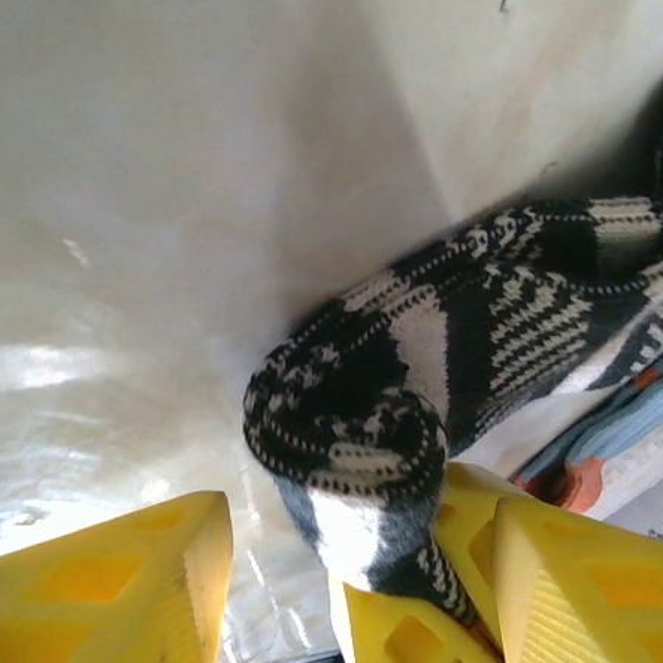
The black sock at column 517, row 321 is the target. How far do I shift sideways and vertically to align (mm)?
Answer:
right: 27 mm / up: 24 mm
remaining fingertip advance to the black sock at column 517, row 321 (mm)?
Answer:
about 24 mm
